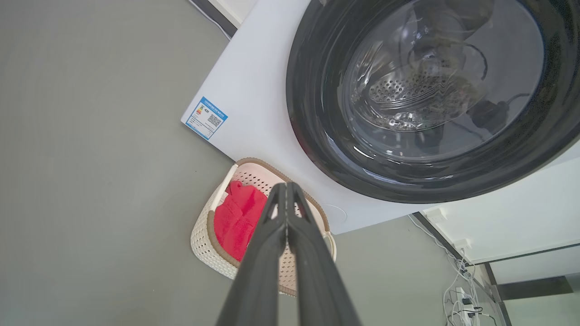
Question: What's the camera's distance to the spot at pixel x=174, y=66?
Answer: about 25.0 inches

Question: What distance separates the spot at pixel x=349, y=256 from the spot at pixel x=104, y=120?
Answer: about 31.4 inches

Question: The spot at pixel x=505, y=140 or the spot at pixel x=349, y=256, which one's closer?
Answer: the spot at pixel x=505, y=140

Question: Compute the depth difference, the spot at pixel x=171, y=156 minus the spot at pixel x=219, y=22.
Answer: about -13.8 inches

